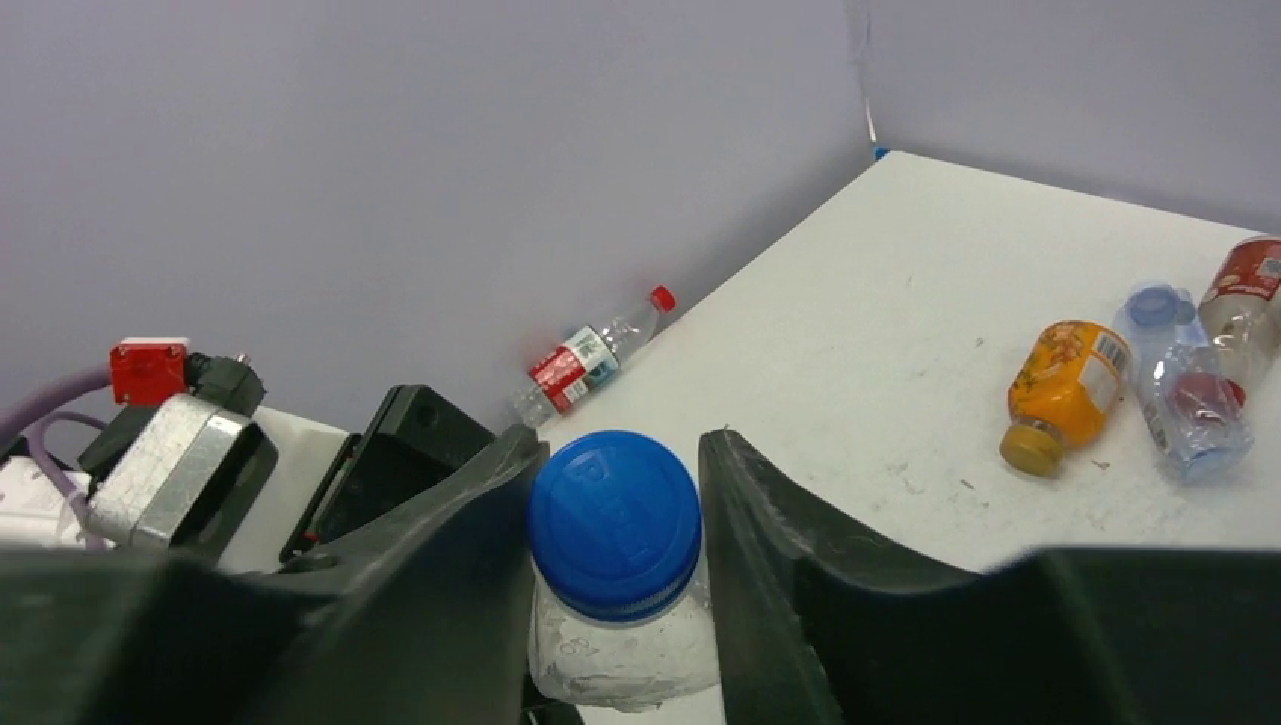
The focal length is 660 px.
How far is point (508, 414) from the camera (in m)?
0.791
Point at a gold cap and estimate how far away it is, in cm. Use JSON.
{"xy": [1034, 452], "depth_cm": 47.4}
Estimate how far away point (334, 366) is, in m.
0.661
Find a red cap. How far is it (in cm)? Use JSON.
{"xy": [665, 301], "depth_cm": 78.4}
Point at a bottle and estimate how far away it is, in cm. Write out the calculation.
Location: (585, 361)
Edges: (518, 413), (672, 293)
Size in the image = √((672 - 518)² + (413 - 293)²) = 195 px
Real size ≈ 22.9 cm
Distance from the camera = focal length × real size / size in the image = 660 × 22.9 / 195 = 77.5 cm
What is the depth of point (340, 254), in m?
0.618
